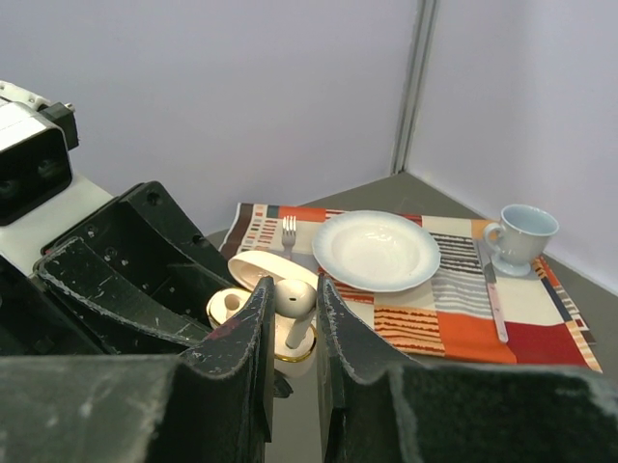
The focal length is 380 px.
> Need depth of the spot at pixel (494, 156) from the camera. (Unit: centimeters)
74.5 centimeters
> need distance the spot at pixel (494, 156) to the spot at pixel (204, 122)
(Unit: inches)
21.9 inches
